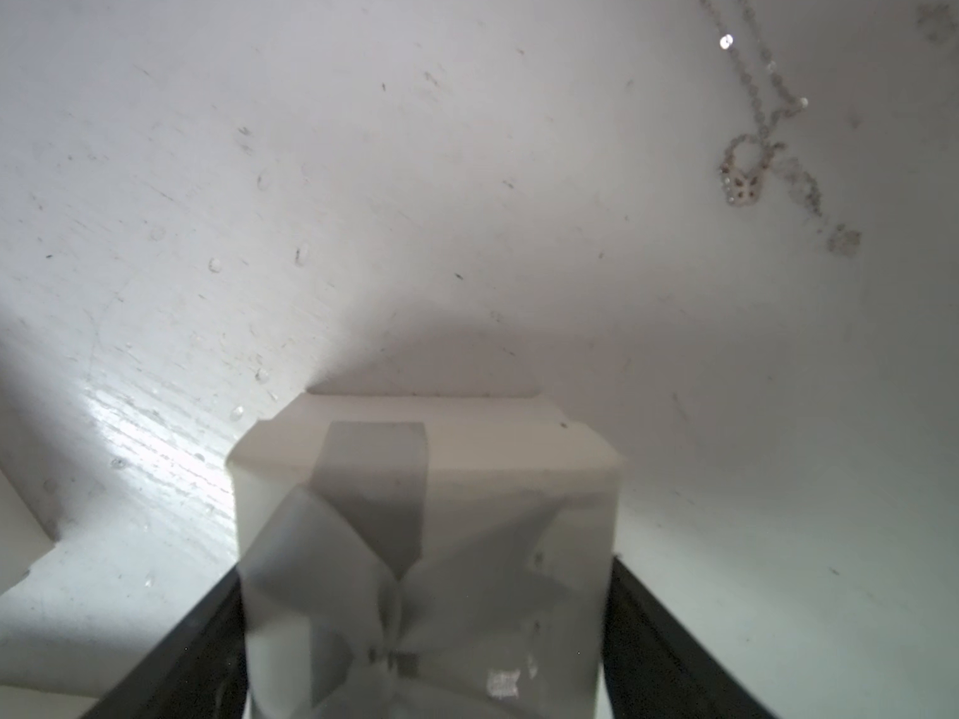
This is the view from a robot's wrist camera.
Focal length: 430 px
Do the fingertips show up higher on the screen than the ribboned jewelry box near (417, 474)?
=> No.
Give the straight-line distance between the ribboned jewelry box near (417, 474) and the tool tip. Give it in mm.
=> It measures 35 mm.
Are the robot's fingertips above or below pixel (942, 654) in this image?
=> In the image, the robot's fingertips are above pixel (942, 654).
